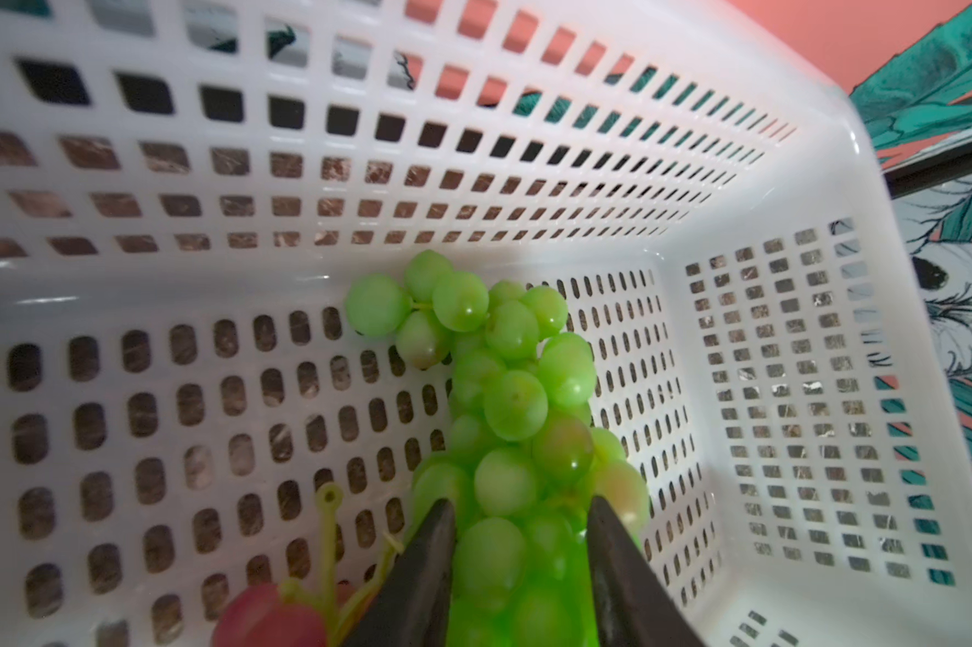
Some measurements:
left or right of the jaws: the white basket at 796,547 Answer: right
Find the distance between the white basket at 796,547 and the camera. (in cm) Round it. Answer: about 20 centimeters
